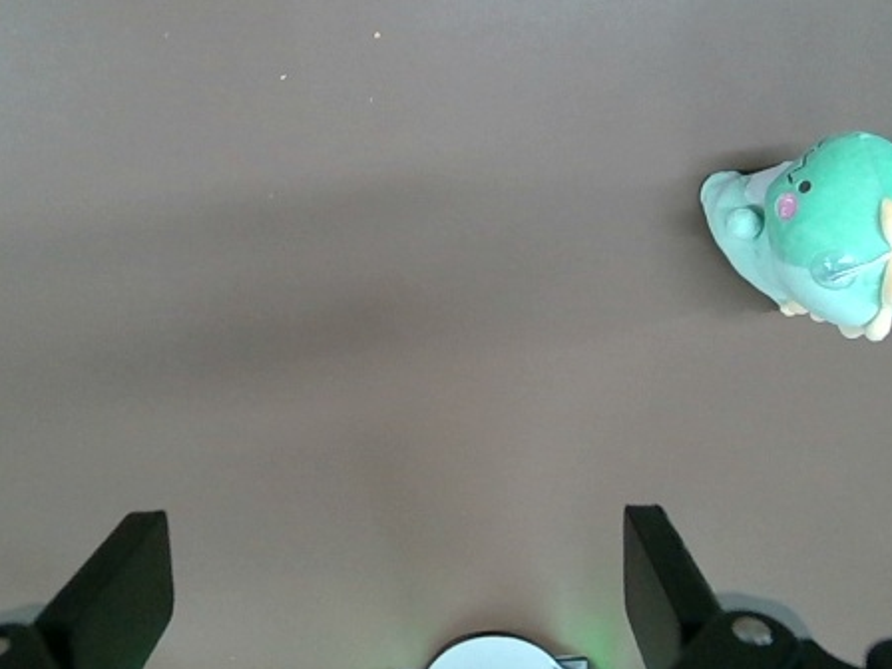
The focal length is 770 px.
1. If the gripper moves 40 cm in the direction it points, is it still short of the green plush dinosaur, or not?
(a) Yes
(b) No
(b)
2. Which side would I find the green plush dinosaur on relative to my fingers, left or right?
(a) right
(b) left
(a)
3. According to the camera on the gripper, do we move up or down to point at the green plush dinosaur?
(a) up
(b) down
(a)
